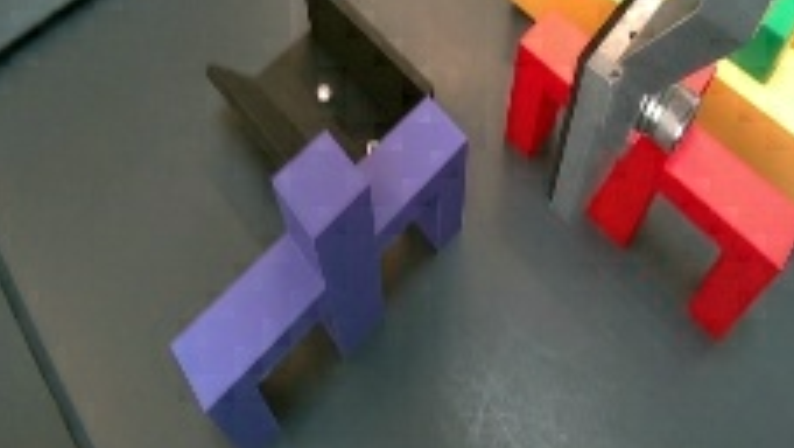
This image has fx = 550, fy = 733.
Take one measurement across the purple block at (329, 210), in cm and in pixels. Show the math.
Physical size ≈ 9.7 cm
Edges: (305, 148), (373, 324)
Size in the image = √((373 − 305)² + (324 − 148)²) = 189 px
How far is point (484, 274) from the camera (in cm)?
32.4
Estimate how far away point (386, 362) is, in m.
0.302
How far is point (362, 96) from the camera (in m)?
0.374
